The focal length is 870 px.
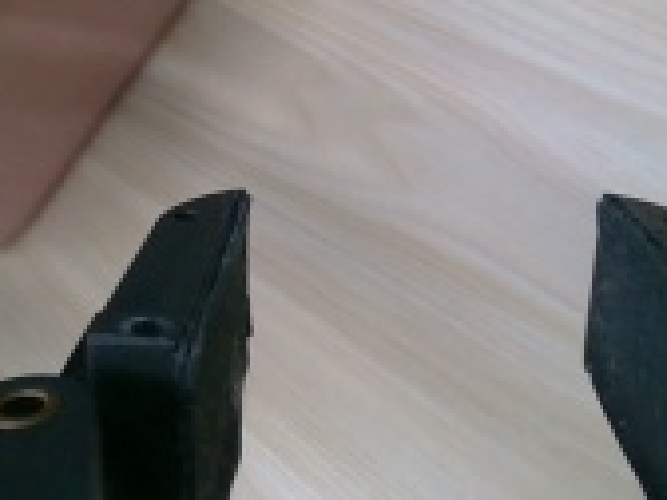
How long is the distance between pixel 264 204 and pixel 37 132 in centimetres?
9.0

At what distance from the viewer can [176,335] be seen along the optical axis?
7.1cm

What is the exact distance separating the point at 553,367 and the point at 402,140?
3.46 inches

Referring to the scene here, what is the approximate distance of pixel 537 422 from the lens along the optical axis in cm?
23.1

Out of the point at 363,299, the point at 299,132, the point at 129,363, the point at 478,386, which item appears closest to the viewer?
the point at 129,363

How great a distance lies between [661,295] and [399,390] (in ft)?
0.557

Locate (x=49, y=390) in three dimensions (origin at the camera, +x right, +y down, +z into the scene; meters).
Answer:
(-0.023, 0.011, 0.070)

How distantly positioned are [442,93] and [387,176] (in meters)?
0.033

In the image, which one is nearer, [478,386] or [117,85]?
[478,386]

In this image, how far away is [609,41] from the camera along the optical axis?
0.849 feet

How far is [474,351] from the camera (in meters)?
0.244

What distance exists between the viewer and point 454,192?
264mm

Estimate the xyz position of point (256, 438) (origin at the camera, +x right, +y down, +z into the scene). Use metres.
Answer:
(-0.023, 0.056, 0.264)

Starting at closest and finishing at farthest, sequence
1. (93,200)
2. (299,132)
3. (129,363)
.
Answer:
(129,363), (299,132), (93,200)

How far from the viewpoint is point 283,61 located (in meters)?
0.311

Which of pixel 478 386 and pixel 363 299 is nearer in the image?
pixel 478 386

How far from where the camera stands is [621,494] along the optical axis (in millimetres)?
217

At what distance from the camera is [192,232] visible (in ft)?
0.297

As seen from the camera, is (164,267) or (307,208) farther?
(307,208)

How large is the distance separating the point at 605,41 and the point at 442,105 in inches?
2.10

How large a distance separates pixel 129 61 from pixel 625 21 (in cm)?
18.2

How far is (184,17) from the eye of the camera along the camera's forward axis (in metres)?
0.341

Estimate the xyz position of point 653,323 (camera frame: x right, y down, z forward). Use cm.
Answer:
(3.2, 0.7, 8.6)
